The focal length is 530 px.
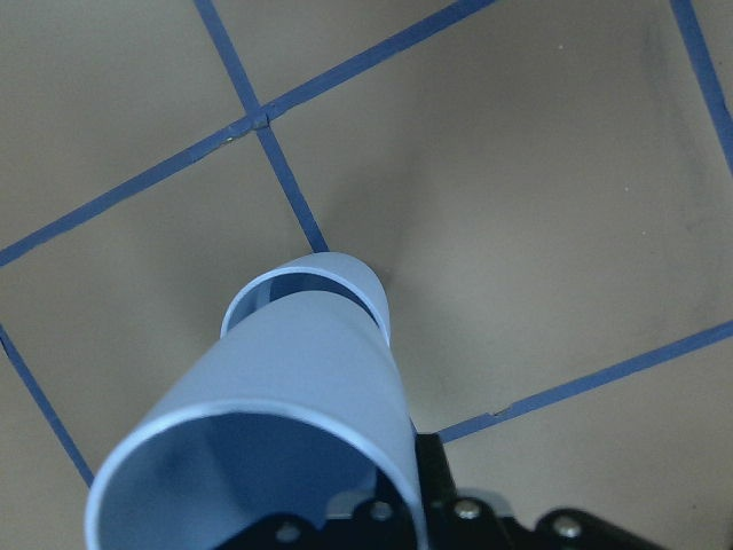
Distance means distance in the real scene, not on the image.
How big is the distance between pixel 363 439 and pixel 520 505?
290 millimetres

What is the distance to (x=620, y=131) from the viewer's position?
0.998 feet

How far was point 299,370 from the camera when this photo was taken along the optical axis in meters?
0.135

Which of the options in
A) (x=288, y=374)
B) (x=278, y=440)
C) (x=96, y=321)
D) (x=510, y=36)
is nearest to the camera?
(x=288, y=374)

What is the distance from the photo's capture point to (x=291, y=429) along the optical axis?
0.204m

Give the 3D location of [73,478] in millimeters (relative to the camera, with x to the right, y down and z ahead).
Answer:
(-223, 154, 402)

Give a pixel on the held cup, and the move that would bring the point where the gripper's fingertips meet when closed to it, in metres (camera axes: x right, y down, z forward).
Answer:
(286,411), offset (-0.030, -0.027, -0.041)

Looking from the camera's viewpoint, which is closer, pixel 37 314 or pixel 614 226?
pixel 614 226

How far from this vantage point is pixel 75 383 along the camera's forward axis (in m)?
0.383

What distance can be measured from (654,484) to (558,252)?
169mm

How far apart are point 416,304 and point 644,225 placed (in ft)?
0.469

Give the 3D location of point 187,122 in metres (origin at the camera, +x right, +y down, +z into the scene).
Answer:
(-0.113, -0.095, 0.332)

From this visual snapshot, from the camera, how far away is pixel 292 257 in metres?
0.344

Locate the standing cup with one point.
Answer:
(310, 291)

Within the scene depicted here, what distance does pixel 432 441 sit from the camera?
15.0 centimetres

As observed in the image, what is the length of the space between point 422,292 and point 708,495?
231 millimetres

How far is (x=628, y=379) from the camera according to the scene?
33.5 cm

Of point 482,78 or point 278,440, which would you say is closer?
point 278,440

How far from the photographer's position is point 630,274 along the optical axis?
32.1 centimetres
